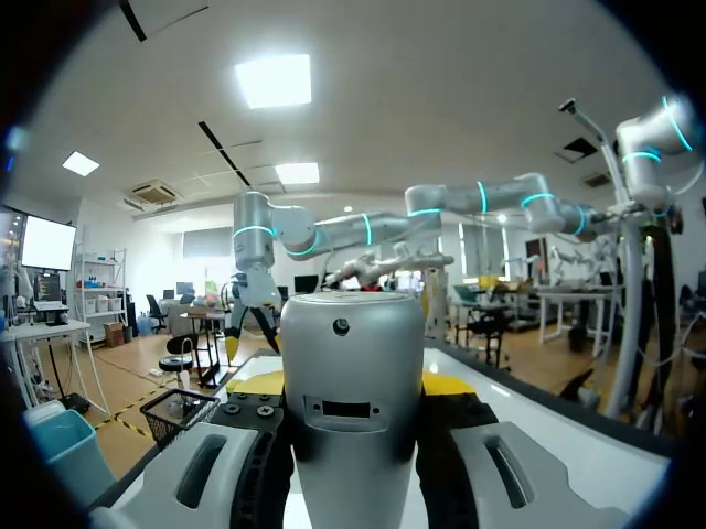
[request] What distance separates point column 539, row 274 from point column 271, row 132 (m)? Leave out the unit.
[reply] 5.74
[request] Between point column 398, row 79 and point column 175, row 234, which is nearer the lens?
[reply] point column 398, row 79
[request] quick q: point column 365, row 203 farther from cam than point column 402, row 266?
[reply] Yes
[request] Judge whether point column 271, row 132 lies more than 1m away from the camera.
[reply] Yes
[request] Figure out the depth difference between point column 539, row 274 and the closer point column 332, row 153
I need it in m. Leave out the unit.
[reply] 1.46
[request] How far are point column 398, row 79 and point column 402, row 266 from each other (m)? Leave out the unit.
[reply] 1.60
